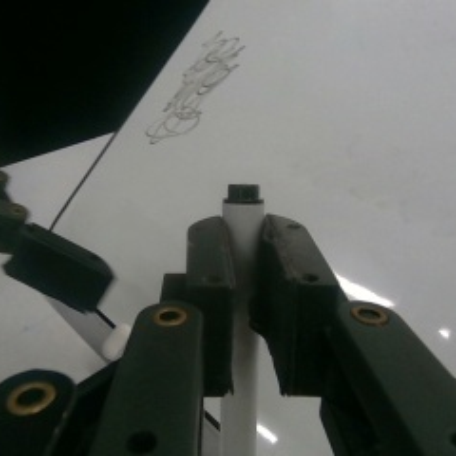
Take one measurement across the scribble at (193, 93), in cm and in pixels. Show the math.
Real size ≈ 10.0 cm
Edges: (159, 142), (233, 38)
Apparent size = √((233 − 159)² + (142 − 38)²) = 128 px
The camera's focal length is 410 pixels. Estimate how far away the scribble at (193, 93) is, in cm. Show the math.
Distance from the camera = focal length × real size / apparent size = 410 × 10.0 / 128 = 32.0 cm
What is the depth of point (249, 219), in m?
0.11
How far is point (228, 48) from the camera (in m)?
0.32
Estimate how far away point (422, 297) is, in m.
0.19
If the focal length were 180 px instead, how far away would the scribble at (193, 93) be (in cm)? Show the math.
Distance from the camera = focal length × real size / apparent size = 180 × 10.0 / 128 = 14.1 cm
